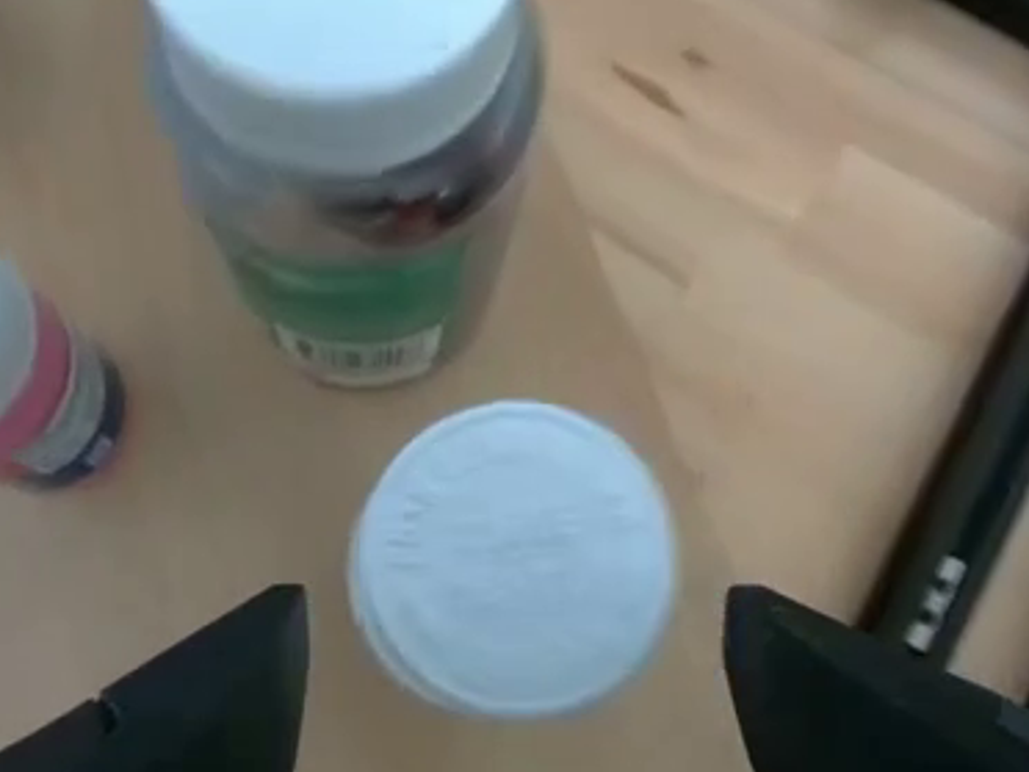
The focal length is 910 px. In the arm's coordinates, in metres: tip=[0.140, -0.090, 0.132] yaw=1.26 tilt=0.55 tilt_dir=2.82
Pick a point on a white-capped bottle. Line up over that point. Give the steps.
White-capped bottle: pixel (510, 554)
Where the gripper would land: (522, 619)
Gap right in the picture: about -0.001 m
Gap up in the picture: about 0.008 m
Picture right, in the arm's axes = (cos(yaw), sin(yaw)) = (cos(1.26), sin(1.26)) = (0.306, 0.952)
Picture up, in the arm's axes = (-sin(yaw), cos(yaw)) = (-0.952, 0.306)
Move = gap right * picture right + gap up * picture up = -0.001 * (0.306, 0.952) + 0.008 * (-0.952, 0.306) = (-0.008, 0.001) m
Goal = tip + move = (0.140, -0.090) + (-0.008, 0.001) = (0.132, -0.089) m
Length of the move = sqrt((-0.008)^2 + 0.001^2) = 0.008 m
Lined up before the move (within 0.02 m)? 0.008 < 0.02, so yes
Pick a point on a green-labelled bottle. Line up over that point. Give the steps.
Green-labelled bottle: pixel (344, 156)
Where the gripper would land: (522, 619)
Gap right in the picture: about -0.023 m
Gap up in the picture: about 0.060 m
Picture right, in the arm's axes = (cos(yaw), sin(yaw)) = (cos(1.26), sin(1.26)) = (0.306, 0.952)
Picture up, in the arm's axes = (-sin(yaw), cos(yaw)) = (-0.952, 0.306)
Move = gap right * picture right + gap up * picture up = -0.023 * (0.306, 0.952) + 0.060 * (-0.952, 0.306) = (-0.064, -0.004) m
Goal = tip + move = (0.140, -0.090) + (-0.064, -0.004) = (0.076, -0.094) m
Length of the move = sqrt((-0.064)^2 + (-0.004)^2) = 0.064 m
Lined up before the move (within 0.02 m)? 0.064 >= 0.02, so no
